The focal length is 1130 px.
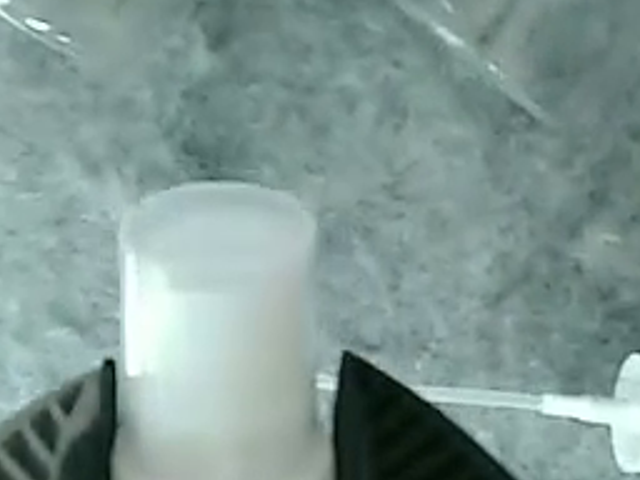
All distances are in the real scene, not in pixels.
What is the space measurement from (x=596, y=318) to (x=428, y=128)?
0.05m

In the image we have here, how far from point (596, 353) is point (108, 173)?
0.344ft

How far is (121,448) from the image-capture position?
122 millimetres

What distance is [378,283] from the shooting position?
229 millimetres

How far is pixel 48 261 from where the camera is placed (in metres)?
0.23

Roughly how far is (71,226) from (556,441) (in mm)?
110

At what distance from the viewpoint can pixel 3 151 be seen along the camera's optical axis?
0.23 metres

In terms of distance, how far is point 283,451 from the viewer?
11.8cm

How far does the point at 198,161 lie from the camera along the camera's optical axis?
223 mm

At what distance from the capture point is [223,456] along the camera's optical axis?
116 mm

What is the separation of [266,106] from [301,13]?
0.02 m

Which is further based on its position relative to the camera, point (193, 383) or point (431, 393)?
point (431, 393)

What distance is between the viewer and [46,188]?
0.23 m

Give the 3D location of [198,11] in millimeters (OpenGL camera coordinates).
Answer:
(-23, 43, -215)

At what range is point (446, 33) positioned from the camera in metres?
0.21

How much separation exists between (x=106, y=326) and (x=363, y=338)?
0.05 m

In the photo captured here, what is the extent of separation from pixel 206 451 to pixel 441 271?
0.12 meters

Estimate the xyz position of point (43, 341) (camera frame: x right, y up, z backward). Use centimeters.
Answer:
(-5.9, -2.2, -23.7)

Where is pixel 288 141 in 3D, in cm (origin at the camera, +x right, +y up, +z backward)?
(-0.6, 1.9, -22.1)
